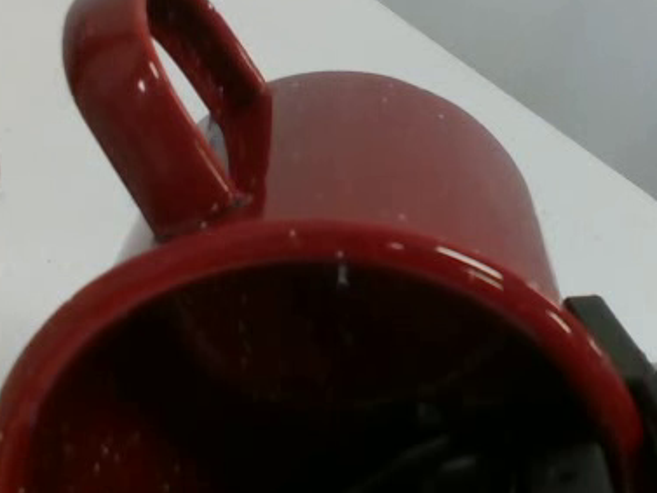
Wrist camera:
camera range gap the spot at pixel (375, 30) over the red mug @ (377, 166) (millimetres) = 474
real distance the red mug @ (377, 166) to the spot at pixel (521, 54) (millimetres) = 929
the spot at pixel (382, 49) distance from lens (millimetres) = 611
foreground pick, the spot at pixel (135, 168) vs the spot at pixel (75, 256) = spot at pixel (135, 168)
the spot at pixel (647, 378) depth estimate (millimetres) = 147
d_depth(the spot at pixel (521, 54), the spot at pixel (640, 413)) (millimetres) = 900
